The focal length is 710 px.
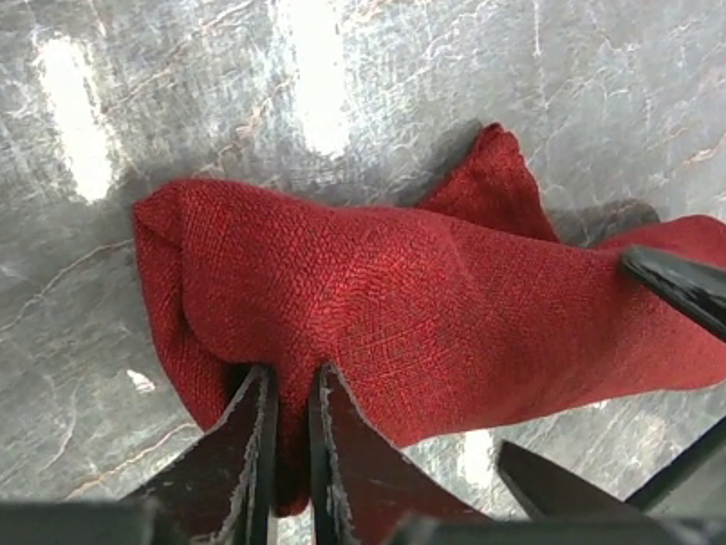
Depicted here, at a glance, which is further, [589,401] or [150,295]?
[589,401]

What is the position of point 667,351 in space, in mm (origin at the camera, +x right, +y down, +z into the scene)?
(92, 24, 222)

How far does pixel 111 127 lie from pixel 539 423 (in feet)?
0.661

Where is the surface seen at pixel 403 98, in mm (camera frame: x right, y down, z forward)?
(10, -44, 184)

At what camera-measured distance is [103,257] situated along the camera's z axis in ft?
0.470

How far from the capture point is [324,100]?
0.168 meters

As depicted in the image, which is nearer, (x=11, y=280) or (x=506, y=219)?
(x=11, y=280)

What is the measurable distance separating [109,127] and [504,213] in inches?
4.63

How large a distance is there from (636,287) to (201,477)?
0.152 m

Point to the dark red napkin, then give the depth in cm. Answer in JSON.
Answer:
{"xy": [437, 307], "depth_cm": 15.6}

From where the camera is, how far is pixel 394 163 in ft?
0.618

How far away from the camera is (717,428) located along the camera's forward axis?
1.338ft

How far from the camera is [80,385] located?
148mm

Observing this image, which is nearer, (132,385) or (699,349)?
(132,385)

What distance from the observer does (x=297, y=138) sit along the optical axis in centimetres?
16.6

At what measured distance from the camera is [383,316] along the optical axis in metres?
0.146

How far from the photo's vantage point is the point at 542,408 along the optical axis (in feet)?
0.668

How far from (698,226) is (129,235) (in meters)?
0.212
